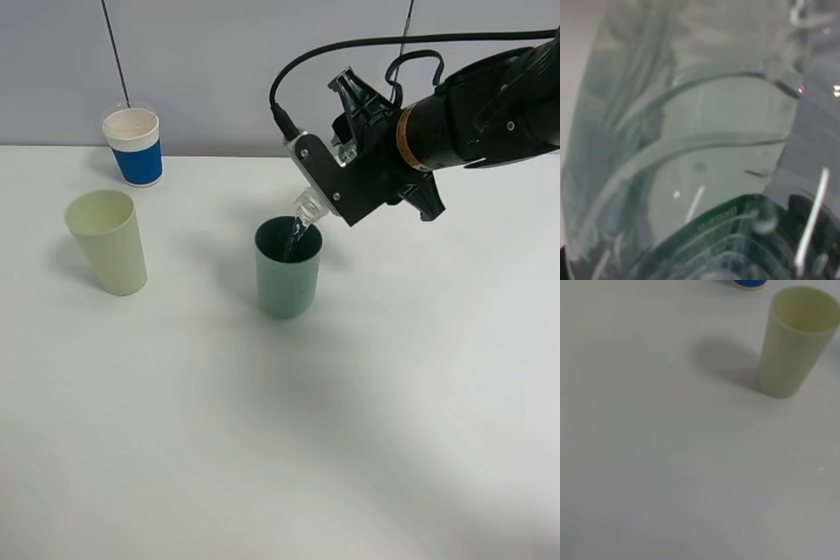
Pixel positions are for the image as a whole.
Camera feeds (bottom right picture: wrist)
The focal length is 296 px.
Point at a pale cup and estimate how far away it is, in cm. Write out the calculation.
Position in the image: (798, 340)
Opposite edges: (767, 324), (818, 358)
Size in pixels = sqrt((818 - 767)**2 + (358 - 324)**2) = 61 px
Actual size ~ 6.0 cm
Distance from the camera = focal length * actual size / size in pixels = 296 * 6.0 / 61 = 29.1 cm
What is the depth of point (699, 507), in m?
0.282
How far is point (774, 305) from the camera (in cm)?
28.7
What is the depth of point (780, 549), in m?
0.262
